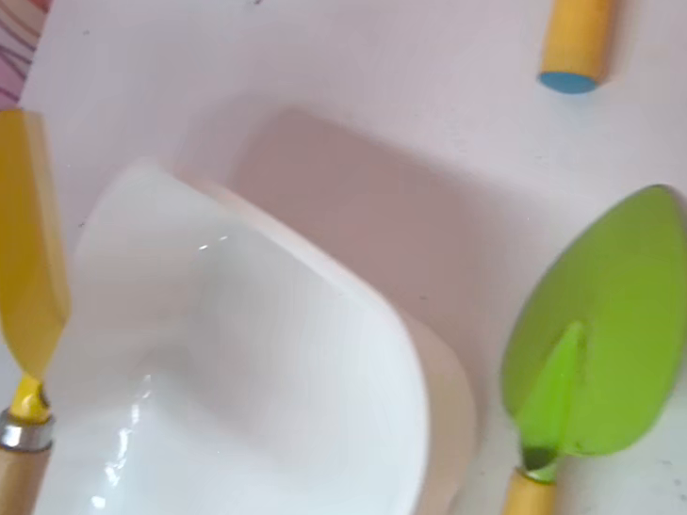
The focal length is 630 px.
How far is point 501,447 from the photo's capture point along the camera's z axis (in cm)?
26.6

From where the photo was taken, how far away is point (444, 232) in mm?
301

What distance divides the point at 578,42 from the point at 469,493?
0.182 meters

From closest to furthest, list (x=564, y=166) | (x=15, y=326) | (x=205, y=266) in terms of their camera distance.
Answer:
(x=15, y=326) → (x=564, y=166) → (x=205, y=266)

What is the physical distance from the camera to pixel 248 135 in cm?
40.7

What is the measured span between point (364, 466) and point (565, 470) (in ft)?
0.314

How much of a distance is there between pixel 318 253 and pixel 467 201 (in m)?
0.085

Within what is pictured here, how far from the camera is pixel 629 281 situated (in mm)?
227

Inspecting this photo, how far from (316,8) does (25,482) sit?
28.2 centimetres

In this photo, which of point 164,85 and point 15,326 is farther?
point 164,85

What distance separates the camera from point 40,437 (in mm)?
243

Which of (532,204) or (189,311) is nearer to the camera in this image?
(532,204)

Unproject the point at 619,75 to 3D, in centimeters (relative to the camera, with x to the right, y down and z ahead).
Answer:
(12.0, -7.3, 25.9)

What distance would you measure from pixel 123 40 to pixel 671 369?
0.478 meters

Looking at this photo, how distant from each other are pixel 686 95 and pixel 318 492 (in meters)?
0.236

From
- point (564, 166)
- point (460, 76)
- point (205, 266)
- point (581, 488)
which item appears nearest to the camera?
point (581, 488)

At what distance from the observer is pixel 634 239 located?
23.3cm

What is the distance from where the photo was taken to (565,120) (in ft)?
0.891

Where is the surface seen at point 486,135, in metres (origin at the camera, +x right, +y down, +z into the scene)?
(0.070, -0.056, 0.297)

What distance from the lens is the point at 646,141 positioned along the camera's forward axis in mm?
247

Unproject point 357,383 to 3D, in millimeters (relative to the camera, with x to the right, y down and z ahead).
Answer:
(8, 56, 312)

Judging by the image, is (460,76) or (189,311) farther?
(189,311)

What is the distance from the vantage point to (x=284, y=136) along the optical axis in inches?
15.21
